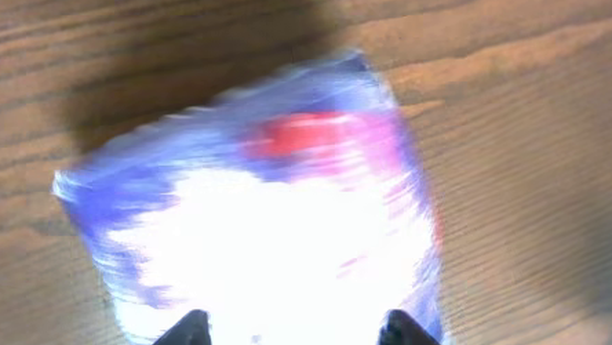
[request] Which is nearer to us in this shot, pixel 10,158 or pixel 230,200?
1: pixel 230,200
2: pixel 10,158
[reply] 1
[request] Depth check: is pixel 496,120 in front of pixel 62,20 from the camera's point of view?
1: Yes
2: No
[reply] 2
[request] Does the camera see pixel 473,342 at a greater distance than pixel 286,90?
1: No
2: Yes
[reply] 2
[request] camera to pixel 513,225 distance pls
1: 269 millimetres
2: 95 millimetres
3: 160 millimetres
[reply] 1
